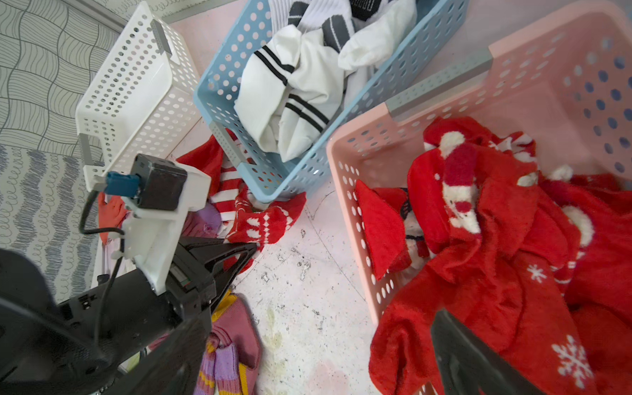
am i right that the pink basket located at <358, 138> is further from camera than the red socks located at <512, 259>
yes
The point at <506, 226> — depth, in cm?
about 17.4cm
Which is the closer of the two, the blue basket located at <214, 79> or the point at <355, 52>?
the point at <355, 52>
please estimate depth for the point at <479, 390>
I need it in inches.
about 2.9in
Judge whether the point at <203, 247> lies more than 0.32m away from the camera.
no
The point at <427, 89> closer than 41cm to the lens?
yes
